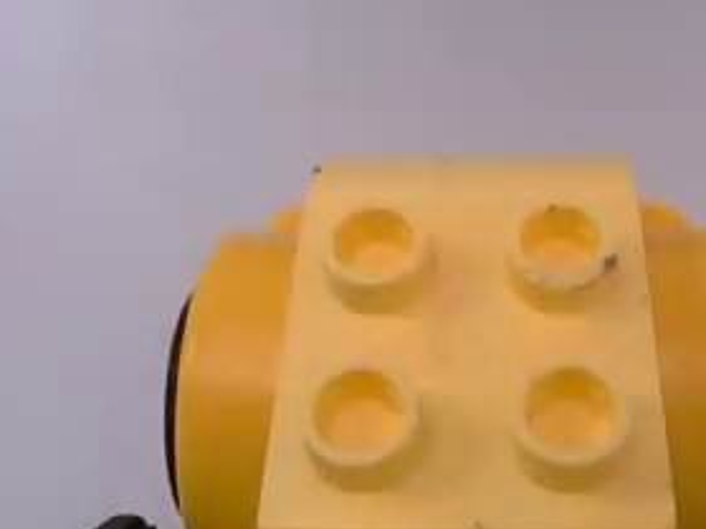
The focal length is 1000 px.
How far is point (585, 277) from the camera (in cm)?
7.5
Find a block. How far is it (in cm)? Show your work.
Pixel: (466, 368)
Opposite edges: (285, 344), (655, 347)
Apparent size = sqrt((655 - 285)^2 + (347 - 344)^2) = 370 px
True size ≈ 2.8 cm
Distance = focal length * true size / apparent size = 1000 * 2.8 / 370 = 7.6 cm
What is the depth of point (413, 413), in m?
0.07
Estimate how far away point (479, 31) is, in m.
0.17
